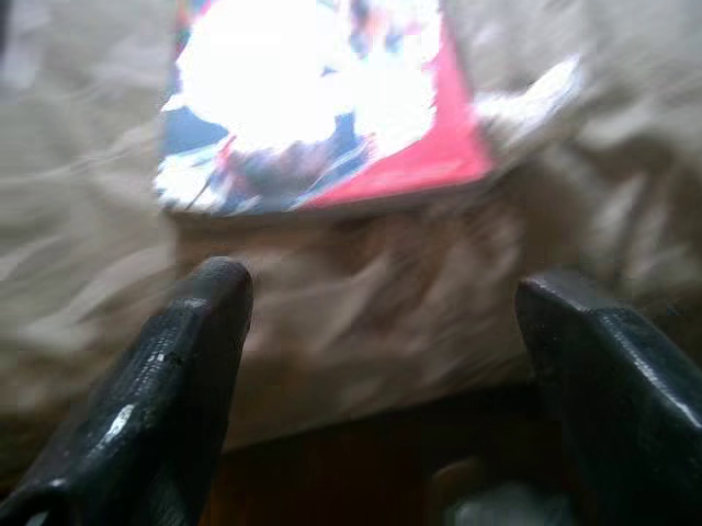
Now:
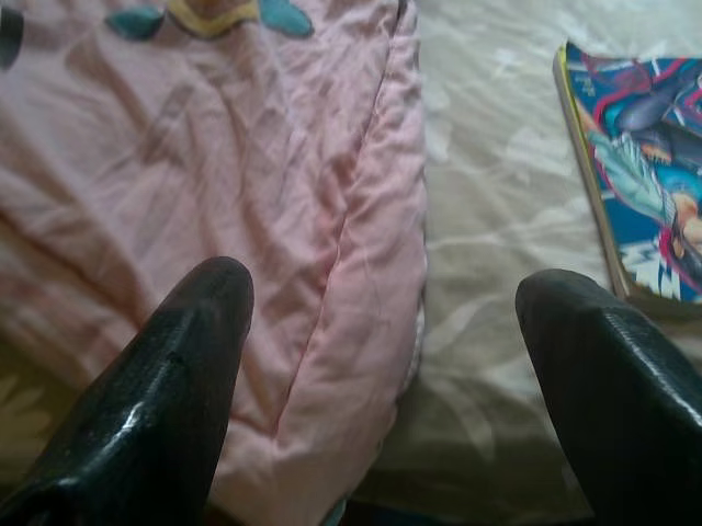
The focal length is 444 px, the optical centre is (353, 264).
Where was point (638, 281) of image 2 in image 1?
[169, 196]
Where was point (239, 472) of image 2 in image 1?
out of view
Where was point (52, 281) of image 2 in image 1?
out of view
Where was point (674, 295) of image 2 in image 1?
[211, 206]
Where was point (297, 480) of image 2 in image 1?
out of view
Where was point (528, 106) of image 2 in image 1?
[144, 10]
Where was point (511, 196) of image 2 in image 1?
[94, 120]
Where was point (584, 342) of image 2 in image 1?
on the gripper
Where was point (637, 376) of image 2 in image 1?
on the gripper
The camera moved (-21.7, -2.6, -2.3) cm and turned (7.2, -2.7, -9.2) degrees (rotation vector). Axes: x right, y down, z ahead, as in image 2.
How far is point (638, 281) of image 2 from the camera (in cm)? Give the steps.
Match in image 1: (169, 196)
Lens distortion: small
Corrected for the turn = (169, 196) rotated by (-7.2, 2.7, 9.2) degrees = (204, 227)
Shift in x = 204 - 638 = -434 px
Pixels from centre = 204 - 353 = -149 px
Depth = (focal length * move right - pixels from centre * move ahead) / shift = (444 * (-21.7) - (-149) * (-2.3)) / (-434) = (-9634.8 - 342.7) / (-434) = -9977.5 / (-434) = 23.0 cm
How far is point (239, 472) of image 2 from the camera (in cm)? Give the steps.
Match in image 1: out of view, so can't triangulate
Depth: about 19.8 cm
